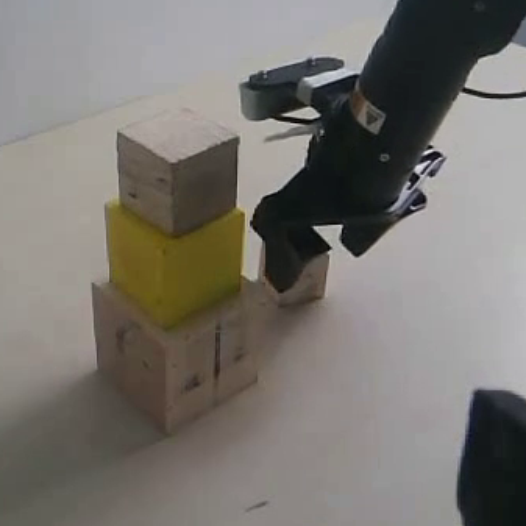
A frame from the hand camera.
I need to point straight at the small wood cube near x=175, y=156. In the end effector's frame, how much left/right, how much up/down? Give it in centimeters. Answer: It's 0.1 centimeters left and 3.1 centimeters down.
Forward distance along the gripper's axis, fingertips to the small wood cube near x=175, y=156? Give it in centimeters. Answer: Close to 29.2 centimeters.
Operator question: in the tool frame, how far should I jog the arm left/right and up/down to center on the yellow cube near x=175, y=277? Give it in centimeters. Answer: Move 0.1 centimeters left and 10.2 centimeters down.
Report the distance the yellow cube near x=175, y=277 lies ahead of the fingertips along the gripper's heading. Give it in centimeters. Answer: Around 29.7 centimeters forward.
